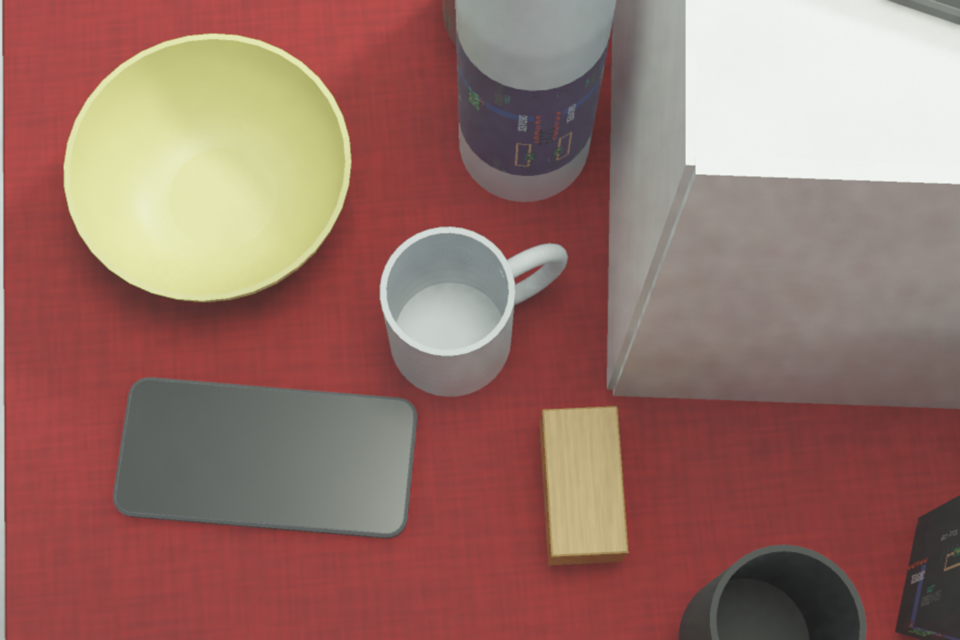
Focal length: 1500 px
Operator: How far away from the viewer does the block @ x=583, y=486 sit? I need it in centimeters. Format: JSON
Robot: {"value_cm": 78.2}
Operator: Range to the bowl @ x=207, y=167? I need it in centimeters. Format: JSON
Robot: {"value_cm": 86.8}
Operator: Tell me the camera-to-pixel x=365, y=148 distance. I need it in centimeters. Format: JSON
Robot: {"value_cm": 87.6}
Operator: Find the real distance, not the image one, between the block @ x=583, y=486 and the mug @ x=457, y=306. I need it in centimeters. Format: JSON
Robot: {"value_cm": 13.1}
